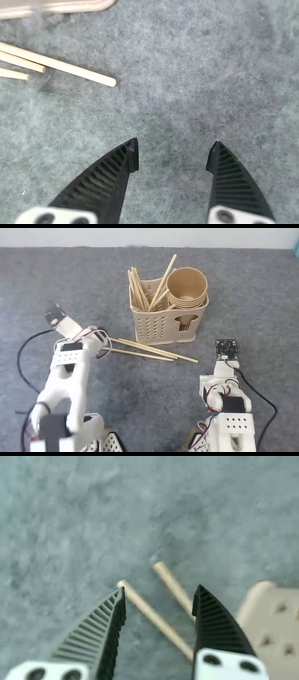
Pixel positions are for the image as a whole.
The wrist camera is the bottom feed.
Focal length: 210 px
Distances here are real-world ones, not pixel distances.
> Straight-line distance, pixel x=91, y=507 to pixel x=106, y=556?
3.4 centimetres.
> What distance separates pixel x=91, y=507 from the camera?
14.2 centimetres.
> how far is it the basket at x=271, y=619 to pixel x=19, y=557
17.8 centimetres.
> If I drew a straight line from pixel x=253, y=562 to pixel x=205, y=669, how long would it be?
12.9 centimetres.
